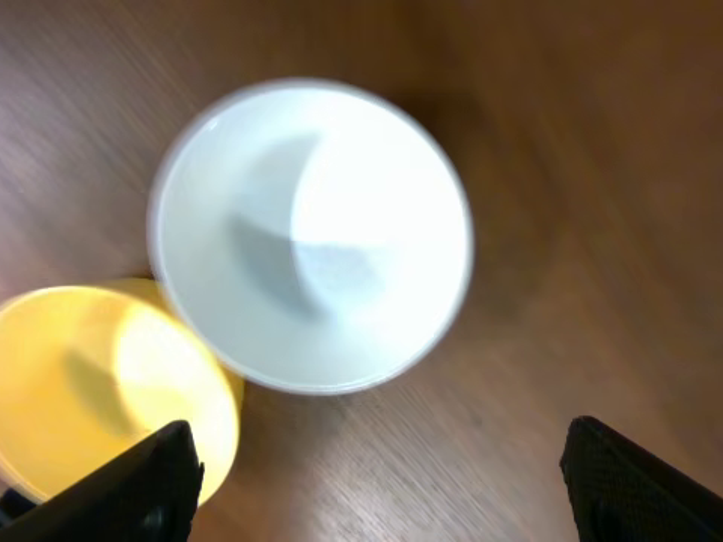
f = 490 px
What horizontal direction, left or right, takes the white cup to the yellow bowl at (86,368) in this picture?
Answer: left
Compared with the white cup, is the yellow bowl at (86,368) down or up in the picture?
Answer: down
